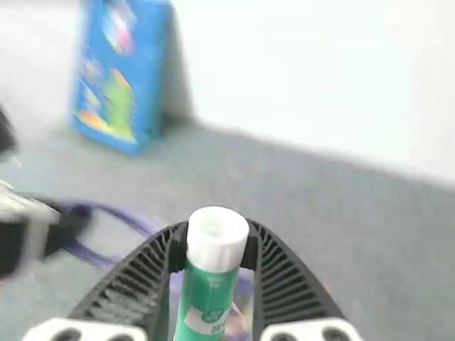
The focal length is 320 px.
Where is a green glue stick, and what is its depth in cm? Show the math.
Location: (210, 284)
Edges: (184, 272), (237, 278)
Span in pixels = sqrt((237 - 184)^2 + (278 - 272)^2) = 53 px
Real span ≈ 2.0 cm
Distance = focal length * real span / span in pixels = 320 * 2.0 / 53 = 12.1 cm
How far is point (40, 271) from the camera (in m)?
0.418
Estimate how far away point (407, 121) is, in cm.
46.4
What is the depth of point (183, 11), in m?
0.537
